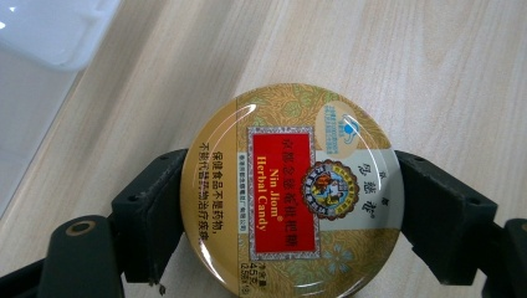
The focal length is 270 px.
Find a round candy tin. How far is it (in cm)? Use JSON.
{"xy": [291, 180], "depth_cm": 7.8}
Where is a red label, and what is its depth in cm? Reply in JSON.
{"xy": [284, 220], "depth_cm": 7.6}
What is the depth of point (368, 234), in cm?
7.6
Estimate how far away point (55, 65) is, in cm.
11.1
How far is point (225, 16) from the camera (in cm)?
12.0
